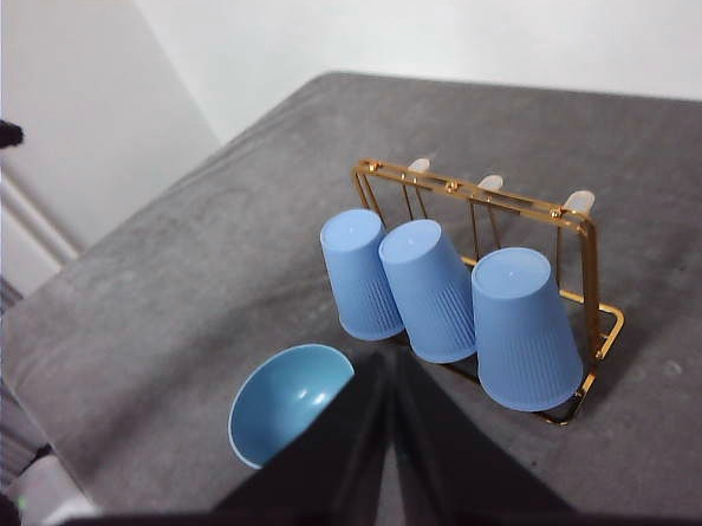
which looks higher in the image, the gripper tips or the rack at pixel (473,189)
the rack at pixel (473,189)
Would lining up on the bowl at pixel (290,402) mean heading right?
no
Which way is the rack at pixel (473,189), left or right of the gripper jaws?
right
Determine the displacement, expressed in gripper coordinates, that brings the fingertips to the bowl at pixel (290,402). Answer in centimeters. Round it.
9 centimetres to the left; 26 centimetres down; 32 centimetres forward
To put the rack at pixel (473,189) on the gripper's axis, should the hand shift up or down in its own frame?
down
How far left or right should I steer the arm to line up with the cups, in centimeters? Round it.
9 centimetres to the right
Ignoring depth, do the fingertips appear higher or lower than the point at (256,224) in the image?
lower
